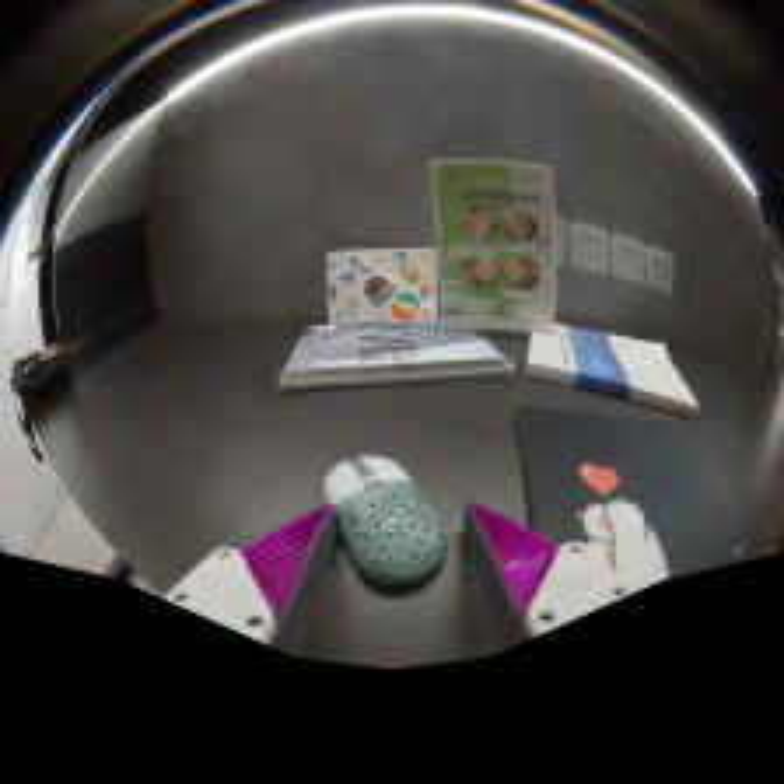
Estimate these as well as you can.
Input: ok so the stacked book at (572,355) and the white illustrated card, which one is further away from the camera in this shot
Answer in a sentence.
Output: Of the stacked book at (572,355) and the white illustrated card, the camera is farther from the white illustrated card.
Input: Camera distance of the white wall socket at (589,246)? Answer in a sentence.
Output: The camera is separated from the white wall socket at (589,246) by 46.5 centimetres.
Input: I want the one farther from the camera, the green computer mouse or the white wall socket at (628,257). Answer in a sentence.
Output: Looking at the green computer mouse and the white wall socket at (628,257), the one further back is the white wall socket.
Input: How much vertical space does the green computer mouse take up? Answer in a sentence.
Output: The green computer mouse stands 4.4 centimetres high.
